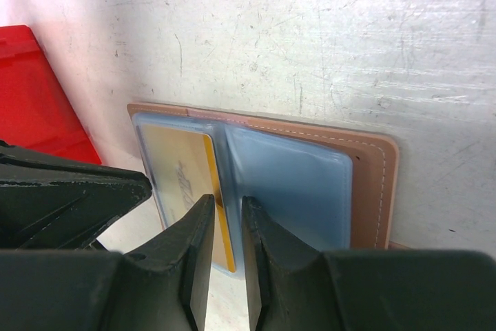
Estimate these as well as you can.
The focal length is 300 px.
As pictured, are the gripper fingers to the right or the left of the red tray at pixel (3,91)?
right
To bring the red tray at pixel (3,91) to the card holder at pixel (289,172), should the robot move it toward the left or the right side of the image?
right
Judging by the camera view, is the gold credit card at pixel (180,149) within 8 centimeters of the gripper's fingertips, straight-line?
yes
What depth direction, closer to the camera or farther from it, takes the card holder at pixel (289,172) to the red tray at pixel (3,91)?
farther
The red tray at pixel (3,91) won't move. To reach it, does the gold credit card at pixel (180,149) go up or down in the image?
up
